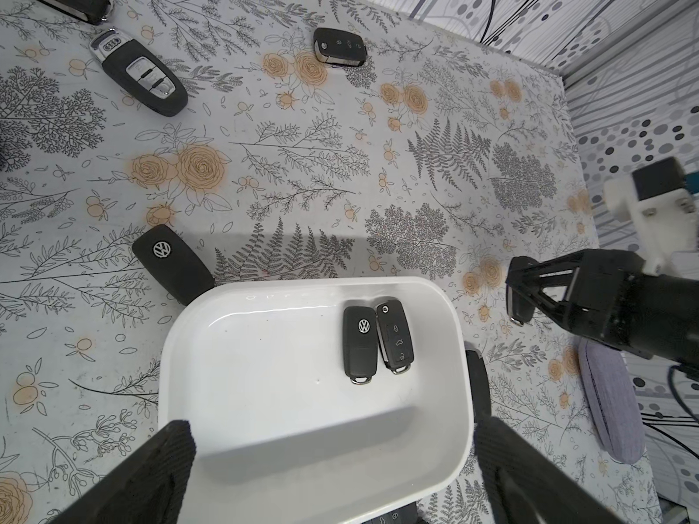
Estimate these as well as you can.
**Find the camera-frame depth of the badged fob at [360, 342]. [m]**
Approximately 0.284 metres.

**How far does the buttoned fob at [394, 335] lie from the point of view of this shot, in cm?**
Approximately 30.3 centimetres.

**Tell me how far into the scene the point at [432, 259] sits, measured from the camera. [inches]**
Approximately 14.6 inches.

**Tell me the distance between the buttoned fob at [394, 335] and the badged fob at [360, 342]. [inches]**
Approximately 1.6 inches.

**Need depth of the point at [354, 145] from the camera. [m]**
Approximately 0.348 metres.

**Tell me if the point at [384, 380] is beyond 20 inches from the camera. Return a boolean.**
False

